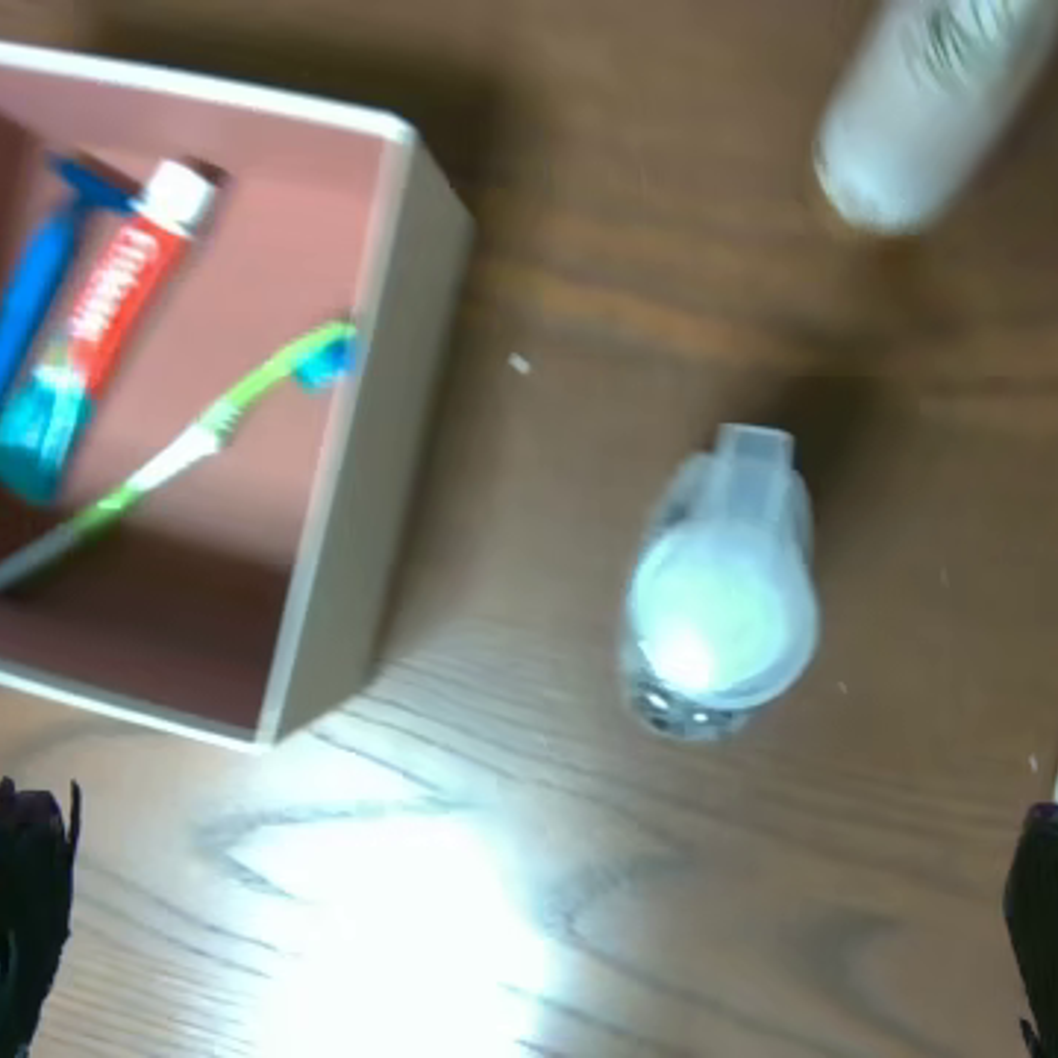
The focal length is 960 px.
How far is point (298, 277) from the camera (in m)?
0.369
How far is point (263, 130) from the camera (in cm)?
31.0
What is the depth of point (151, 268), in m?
0.364
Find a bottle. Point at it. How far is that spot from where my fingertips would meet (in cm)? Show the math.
Where the fingertips would meet: pixel (532, 875), depth ≈ 9.5 cm
Bottle: pixel (724, 603), depth ≈ 18.0 cm
Forward = object depth - fingertip depth = 18.0 - 9.5 = 8.5 cm
Right of the fingertips ≈ 3.6 cm
Down from the fingertips ≈ -2.0 cm
Straight-line distance = √(forward² + right² + down²) = √(8.5² + 3.6² + (-2.0)²) = 9.4 cm
